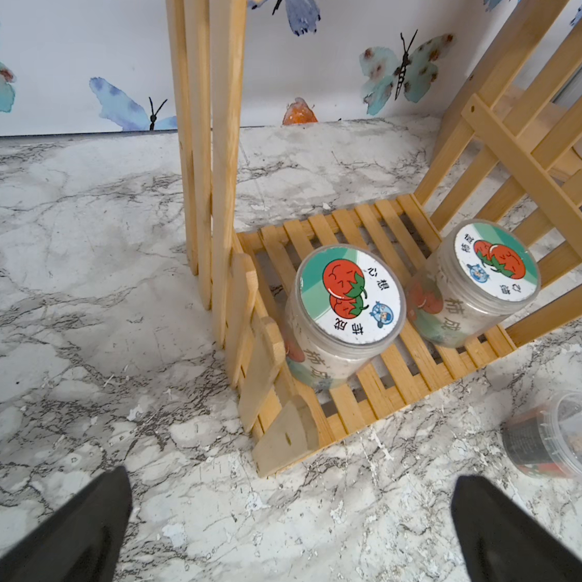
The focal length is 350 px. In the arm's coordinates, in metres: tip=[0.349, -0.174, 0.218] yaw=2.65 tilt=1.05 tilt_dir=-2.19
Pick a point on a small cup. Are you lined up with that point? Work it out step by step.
Small cup: pixel (567, 439)
Going straight down, the gripper lands at: (235, 515)
Gap right in the image ≈ 0.264 m
Gap up in the image ≈ 0.049 m
Image right, in the arm's axes = (cos(yaw), sin(yaw)) = (cos(2.65), sin(2.65)) = (-0.882, 0.472)
Image up, in the arm's axes = (-sin(yaw), cos(yaw)) = (-0.472, -0.882)
Move = gap right × image right + gap up × image up = 0.264 × (-0.882, 0.472) + 0.049 × (-0.472, -0.882) = (-0.256, 0.081) m
Target = tip + move = (0.349, -0.174) + (-0.256, 0.081) = (0.093, -0.093) m
Length of the move = √((-0.256)² + 0.081²) = 0.269 m
Lined up (within 0.02 m)? 0.269 ≥ 0.02, so no
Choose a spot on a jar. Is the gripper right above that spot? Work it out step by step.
Jar: pixel (477, 281)
Going straight down, the gripper lands at: (235, 515)
Gap right in the image ≈ 0.170 m
Gap up in the image ≈ 0.145 m
Image right, in the arm's axes = (cos(yaw), sin(yaw)) = (cos(2.65), sin(2.65)) = (-0.882, 0.472)
Image up, in the arm's axes = (-sin(yaw), cos(yaw)) = (-0.472, -0.882)
Move = gap right × image right + gap up × image up = 0.170 × (-0.882, 0.472) + 0.145 × (-0.472, -0.882) = (-0.218, -0.048) m
Target = tip + move = (0.349, -0.174) + (-0.218, -0.048) = (0.131, -0.222) m
Length of the move = √((-0.218)² + (-0.048)²) = 0.223 m
Lined up (within 0.02 m)? 0.223 ≥ 0.02, so no
